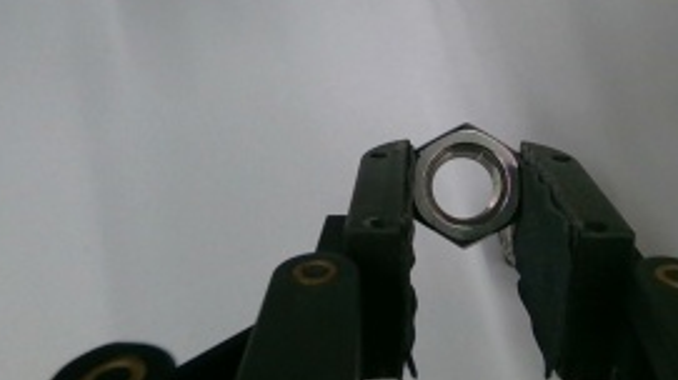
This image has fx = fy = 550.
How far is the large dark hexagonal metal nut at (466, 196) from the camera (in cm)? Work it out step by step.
Physical span ≈ 2.1 cm
Edge pixels: (466, 126), (466, 246)
Apparent span = 246 - 126 = 120 px
Distance from the camera = focal length * physical span / apparent span = 550 * 2.1 / 120 = 9.6 cm
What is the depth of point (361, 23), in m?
0.173
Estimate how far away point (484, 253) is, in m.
0.154
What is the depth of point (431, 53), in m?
0.168
